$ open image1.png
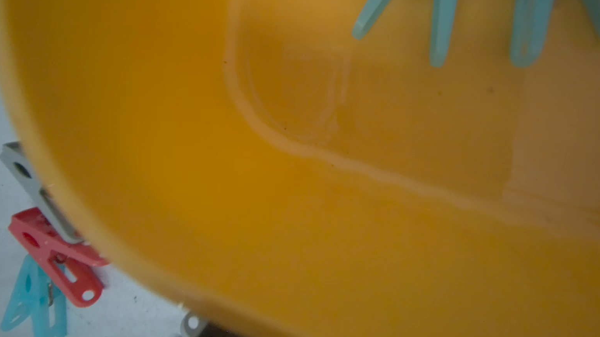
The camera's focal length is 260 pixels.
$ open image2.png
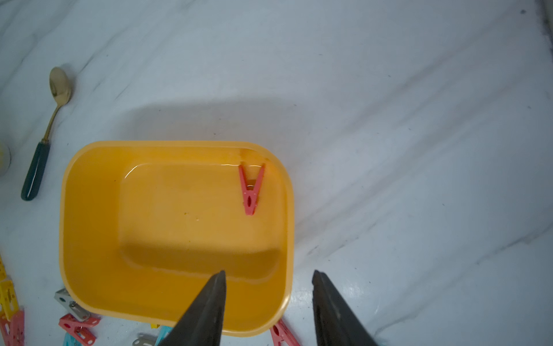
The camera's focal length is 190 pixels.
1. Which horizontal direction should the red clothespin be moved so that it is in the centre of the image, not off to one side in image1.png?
right
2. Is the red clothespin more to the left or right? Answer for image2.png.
left
